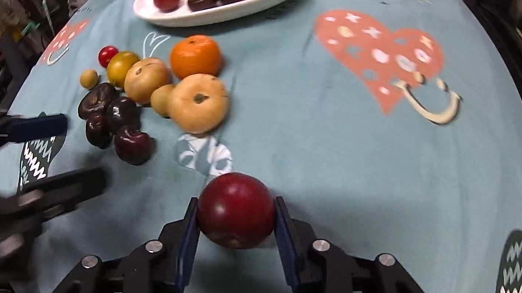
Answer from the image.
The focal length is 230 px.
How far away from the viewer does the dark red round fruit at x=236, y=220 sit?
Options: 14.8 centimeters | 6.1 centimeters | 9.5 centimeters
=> 9.5 centimeters
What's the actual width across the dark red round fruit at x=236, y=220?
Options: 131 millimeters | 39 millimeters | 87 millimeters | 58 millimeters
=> 39 millimeters
